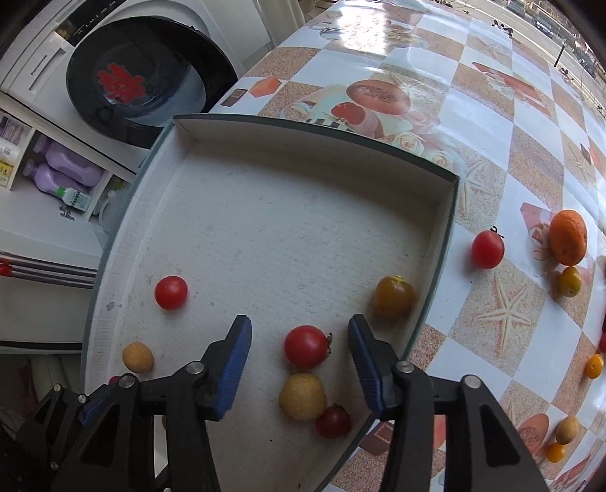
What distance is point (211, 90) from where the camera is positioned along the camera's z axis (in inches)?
16.26

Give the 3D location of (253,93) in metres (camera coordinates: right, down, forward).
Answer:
(-0.045, -0.144, 0.190)

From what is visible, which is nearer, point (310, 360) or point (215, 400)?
point (215, 400)

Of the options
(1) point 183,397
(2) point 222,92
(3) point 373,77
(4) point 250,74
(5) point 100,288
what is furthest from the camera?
(2) point 222,92

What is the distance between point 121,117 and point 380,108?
28.98 inches

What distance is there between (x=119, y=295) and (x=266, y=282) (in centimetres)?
14.2

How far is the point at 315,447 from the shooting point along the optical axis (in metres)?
0.11

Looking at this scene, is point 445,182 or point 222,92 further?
point 222,92

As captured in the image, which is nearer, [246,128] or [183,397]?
[183,397]

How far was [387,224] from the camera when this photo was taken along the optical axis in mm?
134

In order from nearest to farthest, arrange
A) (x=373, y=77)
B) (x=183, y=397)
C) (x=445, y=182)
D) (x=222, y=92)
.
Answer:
(x=183, y=397) → (x=445, y=182) → (x=373, y=77) → (x=222, y=92)

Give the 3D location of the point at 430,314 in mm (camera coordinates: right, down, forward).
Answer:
(72, 38, 119)

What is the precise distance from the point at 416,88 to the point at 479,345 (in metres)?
0.20

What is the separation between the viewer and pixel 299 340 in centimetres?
11.2

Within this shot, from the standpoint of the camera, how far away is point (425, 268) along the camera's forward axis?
0.11m

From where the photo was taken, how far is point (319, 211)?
144 millimetres

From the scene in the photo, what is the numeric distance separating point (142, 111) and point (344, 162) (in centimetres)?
75.4

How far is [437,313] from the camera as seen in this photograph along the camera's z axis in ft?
0.39

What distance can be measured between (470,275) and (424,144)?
92 mm

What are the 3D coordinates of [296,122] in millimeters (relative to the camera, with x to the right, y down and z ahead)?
(-3, -72, 128)

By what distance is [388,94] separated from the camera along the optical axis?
15.8cm

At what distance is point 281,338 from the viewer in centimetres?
13.1

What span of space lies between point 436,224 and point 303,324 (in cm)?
9.4
